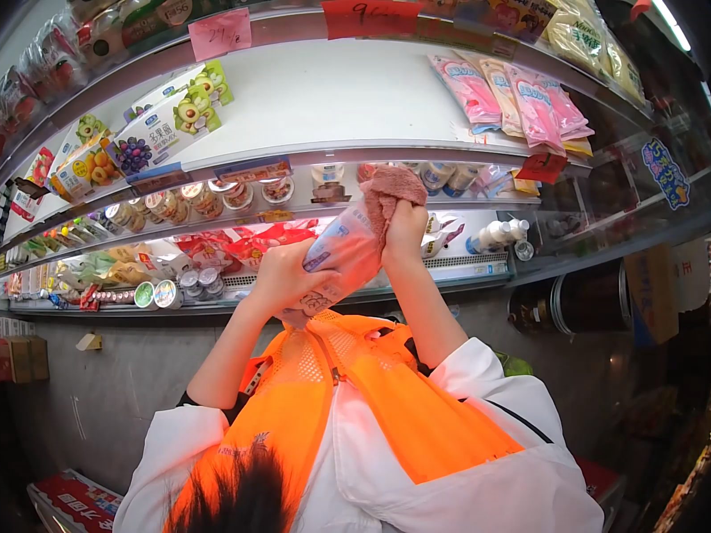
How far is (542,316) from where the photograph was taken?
1.15 meters

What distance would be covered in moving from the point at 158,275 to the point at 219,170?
674 mm

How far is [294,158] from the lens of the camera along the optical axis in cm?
53.5

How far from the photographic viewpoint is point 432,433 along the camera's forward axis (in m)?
0.21

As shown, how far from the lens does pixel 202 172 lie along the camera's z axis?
47.7cm

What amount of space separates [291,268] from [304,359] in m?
0.13

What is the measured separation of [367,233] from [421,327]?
0.471 feet

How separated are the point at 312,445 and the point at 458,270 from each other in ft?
3.29

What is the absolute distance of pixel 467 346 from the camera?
0.34 m

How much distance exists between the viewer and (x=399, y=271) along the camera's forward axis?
1.126 ft

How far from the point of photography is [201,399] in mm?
287

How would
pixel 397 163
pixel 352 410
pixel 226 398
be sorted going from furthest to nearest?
1. pixel 397 163
2. pixel 226 398
3. pixel 352 410

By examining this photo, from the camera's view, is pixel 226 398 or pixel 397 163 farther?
pixel 397 163

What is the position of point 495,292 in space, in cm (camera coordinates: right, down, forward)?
(81.0, 15.3, 143.0)

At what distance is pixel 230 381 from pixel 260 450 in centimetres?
15.6

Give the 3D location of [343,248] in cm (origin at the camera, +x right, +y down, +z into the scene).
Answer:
(-1.5, -2.2, 34.0)

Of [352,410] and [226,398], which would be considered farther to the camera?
[226,398]

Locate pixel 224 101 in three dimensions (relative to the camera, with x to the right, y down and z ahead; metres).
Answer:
(-0.296, -0.378, 0.487)

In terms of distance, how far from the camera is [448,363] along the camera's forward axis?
12.82 inches

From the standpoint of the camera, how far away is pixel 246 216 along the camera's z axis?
74.3 cm

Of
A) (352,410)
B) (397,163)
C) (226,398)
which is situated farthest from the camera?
(397,163)

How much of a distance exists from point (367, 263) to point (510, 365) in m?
1.10
